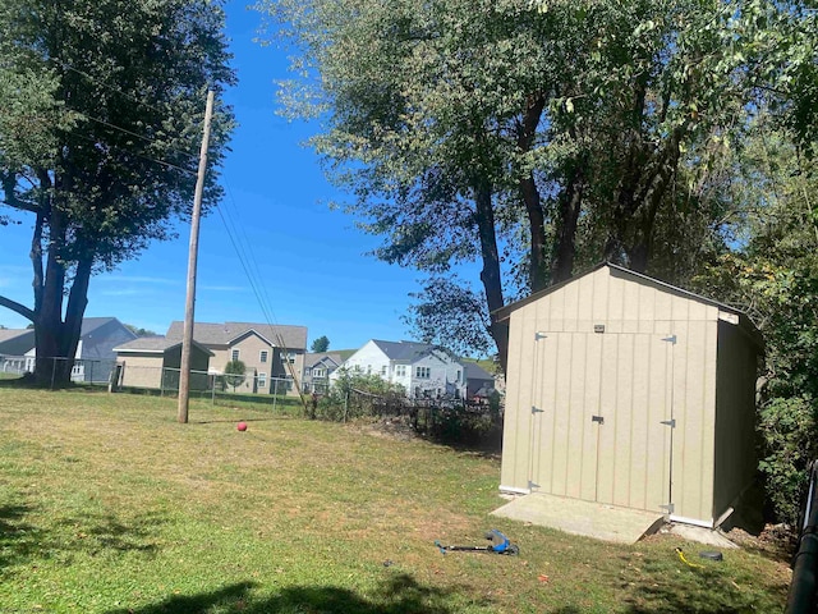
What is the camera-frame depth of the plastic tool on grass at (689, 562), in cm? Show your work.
Opposite edges: (675, 547), (701, 568)
Physical size parallel to the image plane ~ 32.4 cm
Size in pixels = sqrt((701 - 675)**2 + (568 - 547)**2) = 33 px
Focal length ~ 580 px
Depth = focal length * physical size / size in pixels = 580 * 32.4 / 33 = 569.5 cm
